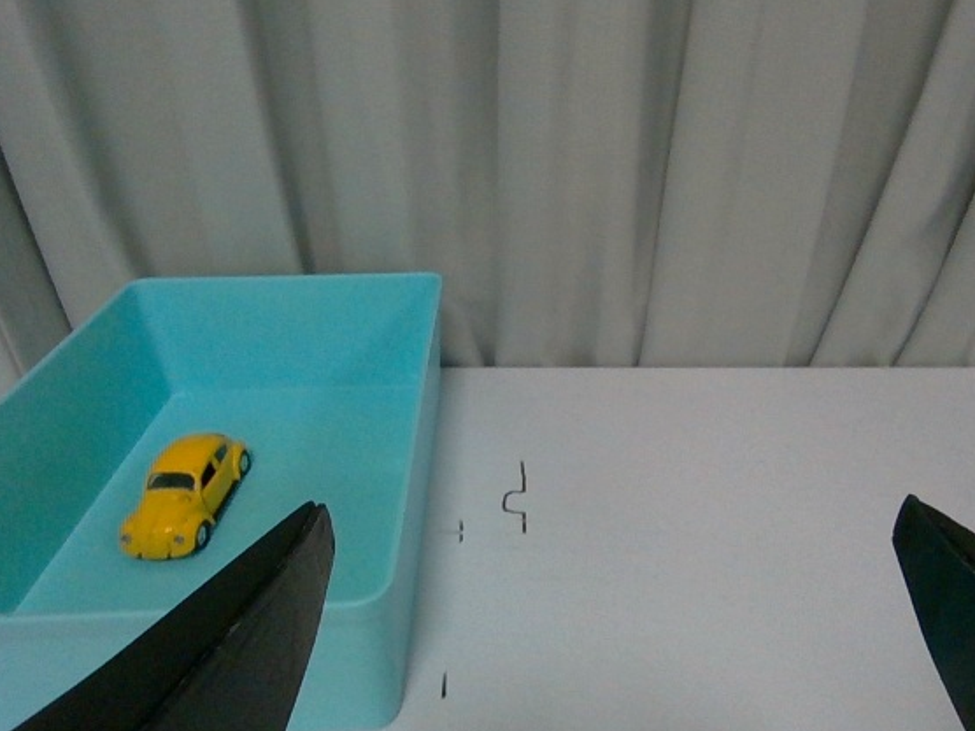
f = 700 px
### From end to end, how long is the yellow beetle toy seen at [186, 493]?
Roughly 8.5 centimetres.

### In the real world, how wide is the yellow beetle toy seen at [186, 493]?
Roughly 4.5 centimetres.

